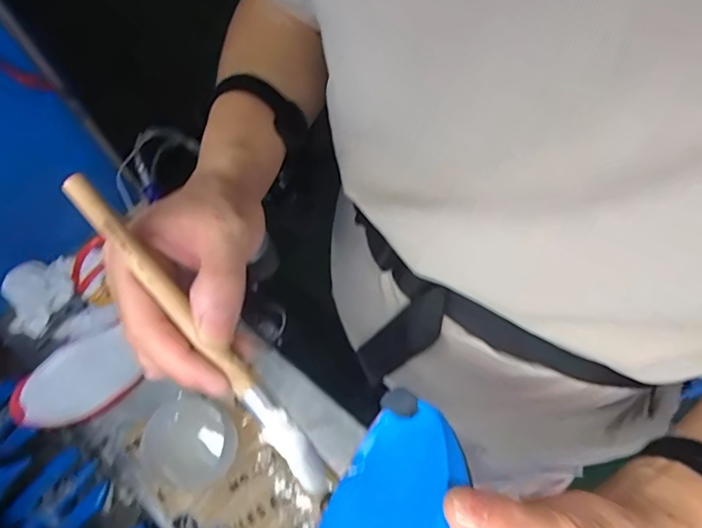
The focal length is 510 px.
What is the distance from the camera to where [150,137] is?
740 mm

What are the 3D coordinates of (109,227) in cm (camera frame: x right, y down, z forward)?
(-10.8, -1.6, 22.7)

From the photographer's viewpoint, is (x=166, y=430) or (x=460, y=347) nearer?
(x=460, y=347)

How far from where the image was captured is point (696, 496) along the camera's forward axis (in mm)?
257

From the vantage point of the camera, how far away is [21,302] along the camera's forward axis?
0.73 meters

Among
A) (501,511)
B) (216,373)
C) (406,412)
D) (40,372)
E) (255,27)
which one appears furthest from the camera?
(40,372)

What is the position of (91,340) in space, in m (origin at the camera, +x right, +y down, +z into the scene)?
(-0.353, 0.104, 0.691)

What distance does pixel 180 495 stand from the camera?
1.981ft

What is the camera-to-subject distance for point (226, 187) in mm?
273

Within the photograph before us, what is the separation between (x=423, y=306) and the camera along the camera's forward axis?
32.3cm

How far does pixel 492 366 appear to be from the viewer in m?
0.34

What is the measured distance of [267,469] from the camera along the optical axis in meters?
0.61

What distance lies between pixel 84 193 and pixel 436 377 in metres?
0.26

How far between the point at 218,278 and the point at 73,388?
0.55m

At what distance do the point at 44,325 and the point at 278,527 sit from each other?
0.45 m

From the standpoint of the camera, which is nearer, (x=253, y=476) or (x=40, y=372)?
(x=253, y=476)

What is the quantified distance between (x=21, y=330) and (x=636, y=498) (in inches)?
30.73

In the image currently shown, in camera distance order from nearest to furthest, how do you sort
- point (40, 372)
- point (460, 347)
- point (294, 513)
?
1. point (460, 347)
2. point (294, 513)
3. point (40, 372)

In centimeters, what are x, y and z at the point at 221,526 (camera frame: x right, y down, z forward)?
(-15.0, 30.4, 58.8)

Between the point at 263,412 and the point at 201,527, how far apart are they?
1.458 feet

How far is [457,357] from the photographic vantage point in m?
0.34

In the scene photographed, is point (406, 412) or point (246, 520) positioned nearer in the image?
point (406, 412)

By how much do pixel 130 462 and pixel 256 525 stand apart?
18.3 cm
